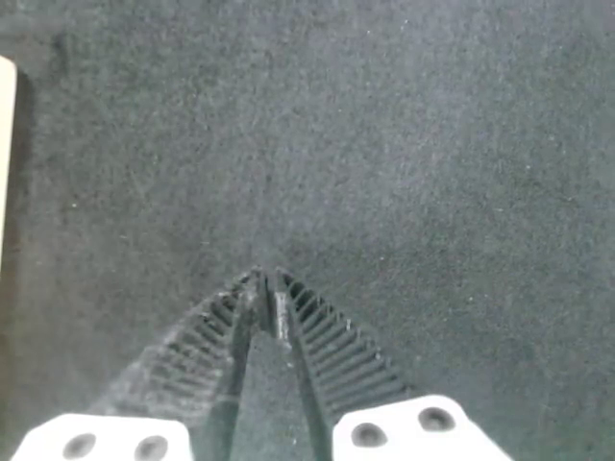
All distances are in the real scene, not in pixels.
### Distance, point (355, 49) to point (580, 436)?
15.1 cm

### Range to point (580, 436)?
15.0 cm

### How far away does point (269, 358) sit from the point where this was shot?
13.9 cm

### distance from camera to point (534, 290)?
14.5 cm

### Give me the depth of point (487, 140).
14.0 cm

